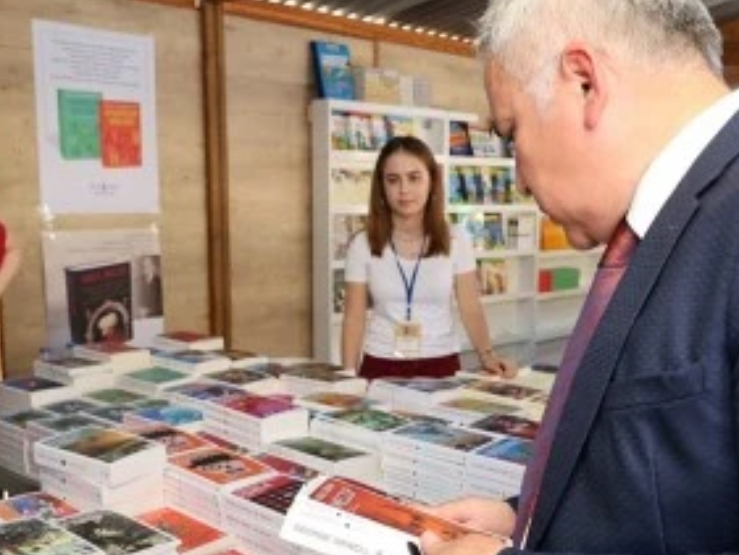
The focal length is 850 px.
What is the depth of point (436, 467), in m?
2.055
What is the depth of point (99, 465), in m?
1.867
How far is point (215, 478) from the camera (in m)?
1.854
